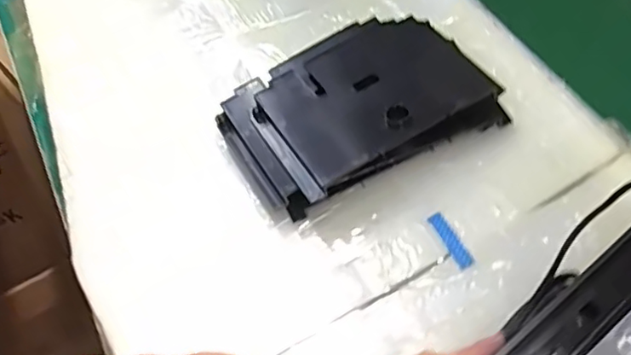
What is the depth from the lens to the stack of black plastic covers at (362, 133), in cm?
50.9
